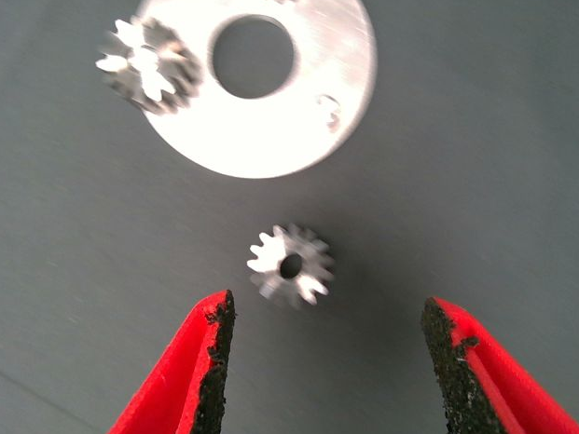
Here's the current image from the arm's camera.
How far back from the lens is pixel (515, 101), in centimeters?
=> roughly 21.3 cm
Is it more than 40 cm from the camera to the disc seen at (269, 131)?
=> no
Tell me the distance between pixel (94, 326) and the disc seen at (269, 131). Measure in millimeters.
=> roughly 149 mm
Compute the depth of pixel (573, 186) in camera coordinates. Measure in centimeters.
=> roughly 21.3 cm
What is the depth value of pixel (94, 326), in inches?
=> roughly 8.1 in
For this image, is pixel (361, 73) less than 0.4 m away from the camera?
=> yes
